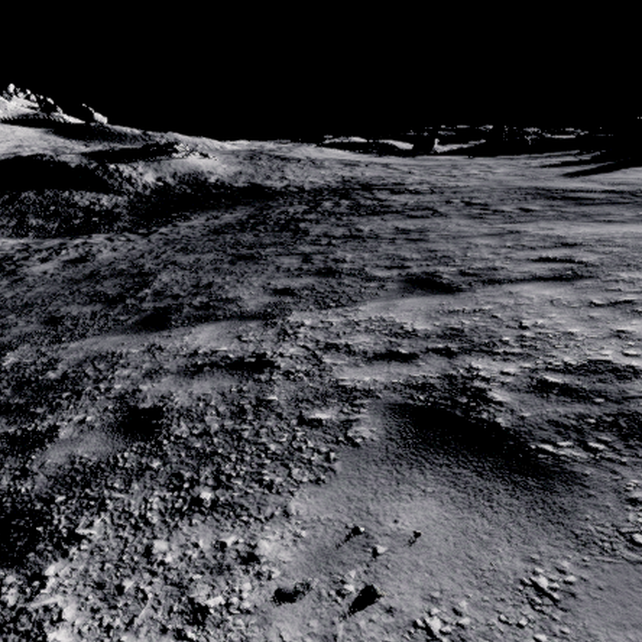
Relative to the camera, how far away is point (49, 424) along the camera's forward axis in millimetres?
4188

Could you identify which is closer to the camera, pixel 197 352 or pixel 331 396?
pixel 331 396

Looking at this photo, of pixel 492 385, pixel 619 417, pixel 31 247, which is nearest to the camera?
pixel 619 417

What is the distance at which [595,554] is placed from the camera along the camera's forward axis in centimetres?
160

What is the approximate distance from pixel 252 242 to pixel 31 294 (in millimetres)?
5437

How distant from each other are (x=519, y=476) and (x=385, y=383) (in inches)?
54.9

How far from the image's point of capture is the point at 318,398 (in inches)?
135

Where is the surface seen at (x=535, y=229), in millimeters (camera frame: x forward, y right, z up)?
(9527, 4700, 2014)

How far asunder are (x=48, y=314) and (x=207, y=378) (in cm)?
623

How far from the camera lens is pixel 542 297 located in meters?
4.91

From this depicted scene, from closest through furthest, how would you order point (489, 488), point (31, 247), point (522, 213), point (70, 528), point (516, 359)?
point (489, 488), point (70, 528), point (516, 359), point (522, 213), point (31, 247)

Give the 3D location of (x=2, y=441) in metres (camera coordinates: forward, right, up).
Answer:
(4.06, -2.49, -0.92)

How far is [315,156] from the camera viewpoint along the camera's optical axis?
170 ft

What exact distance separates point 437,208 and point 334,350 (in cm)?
1212

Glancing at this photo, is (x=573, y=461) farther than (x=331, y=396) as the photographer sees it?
No

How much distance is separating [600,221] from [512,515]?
10045mm

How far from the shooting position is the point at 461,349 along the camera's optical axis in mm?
3809

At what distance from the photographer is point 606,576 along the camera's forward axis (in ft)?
4.94

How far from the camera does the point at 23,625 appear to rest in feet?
6.55

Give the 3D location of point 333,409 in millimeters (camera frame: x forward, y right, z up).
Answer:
(3203, 99, -577)

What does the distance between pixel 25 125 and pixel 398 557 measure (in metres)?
89.8

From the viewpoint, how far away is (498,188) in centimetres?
1936

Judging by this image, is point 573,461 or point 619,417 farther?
point 619,417
